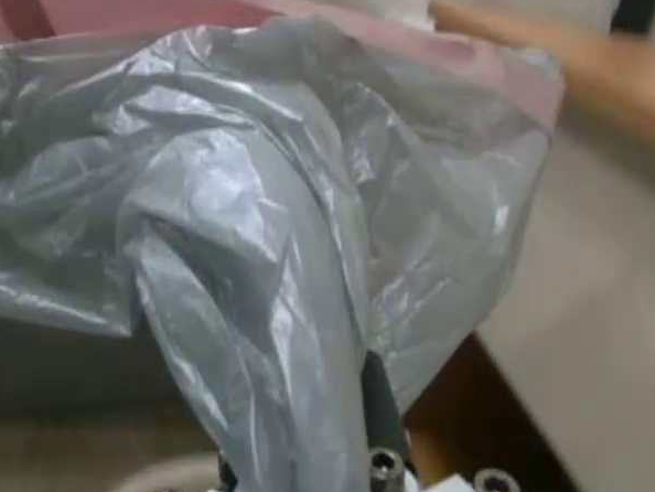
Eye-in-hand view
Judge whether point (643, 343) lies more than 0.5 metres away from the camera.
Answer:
no
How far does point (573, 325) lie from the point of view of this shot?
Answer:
around 0.348 metres
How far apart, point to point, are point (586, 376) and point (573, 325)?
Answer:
around 0.024 metres
